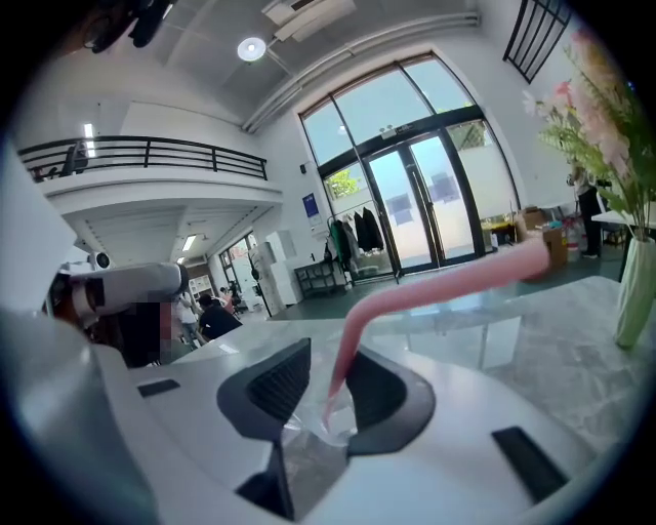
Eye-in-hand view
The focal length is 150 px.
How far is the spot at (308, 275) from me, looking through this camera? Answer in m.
3.417 m
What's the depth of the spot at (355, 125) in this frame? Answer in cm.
253.2 cm
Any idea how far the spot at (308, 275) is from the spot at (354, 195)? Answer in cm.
195.7 cm
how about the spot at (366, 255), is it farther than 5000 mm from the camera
No
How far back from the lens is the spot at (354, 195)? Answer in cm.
291.5 cm
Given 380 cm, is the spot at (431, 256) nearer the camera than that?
Yes
